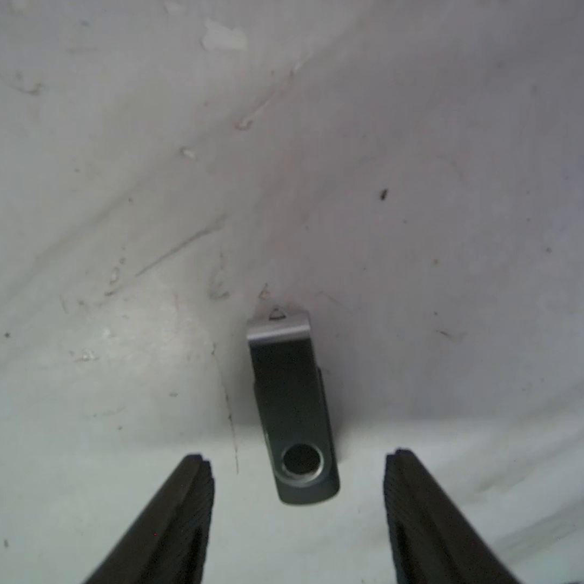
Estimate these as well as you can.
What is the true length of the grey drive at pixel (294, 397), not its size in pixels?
5.6 centimetres.
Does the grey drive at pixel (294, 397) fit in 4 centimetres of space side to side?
Yes.
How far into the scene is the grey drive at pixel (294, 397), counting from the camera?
9.8 centimetres.
